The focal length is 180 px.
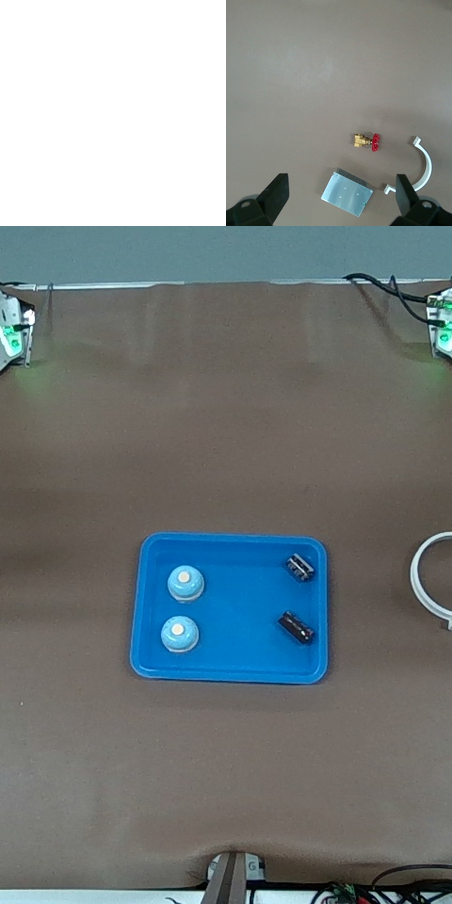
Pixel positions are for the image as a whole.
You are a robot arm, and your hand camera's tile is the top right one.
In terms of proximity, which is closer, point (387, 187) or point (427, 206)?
point (427, 206)

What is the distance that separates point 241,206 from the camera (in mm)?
106

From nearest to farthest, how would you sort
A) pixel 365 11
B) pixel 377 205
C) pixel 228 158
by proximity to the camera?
pixel 365 11 → pixel 377 205 → pixel 228 158

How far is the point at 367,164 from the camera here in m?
0.56

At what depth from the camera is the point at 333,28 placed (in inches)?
20.90

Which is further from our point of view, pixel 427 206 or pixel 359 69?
pixel 359 69

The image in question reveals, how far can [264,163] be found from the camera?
0.60m

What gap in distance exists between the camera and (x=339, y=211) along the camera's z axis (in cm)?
59.0

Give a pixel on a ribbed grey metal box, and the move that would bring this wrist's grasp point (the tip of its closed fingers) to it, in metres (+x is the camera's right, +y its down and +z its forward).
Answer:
[346, 198], offset (0.021, 0.191, 0.378)

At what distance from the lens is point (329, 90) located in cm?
55.2

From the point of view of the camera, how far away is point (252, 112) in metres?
0.59

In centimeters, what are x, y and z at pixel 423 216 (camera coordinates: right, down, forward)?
(4.4, 5.4, 9.0)

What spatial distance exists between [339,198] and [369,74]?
0.38 m

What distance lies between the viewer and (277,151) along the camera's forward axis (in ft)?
1.95

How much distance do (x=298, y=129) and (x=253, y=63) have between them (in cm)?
24.1

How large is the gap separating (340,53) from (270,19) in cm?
23.1

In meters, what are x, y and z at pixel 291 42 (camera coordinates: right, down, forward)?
(-0.140, -0.208, 0.551)

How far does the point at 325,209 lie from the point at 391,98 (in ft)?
1.36
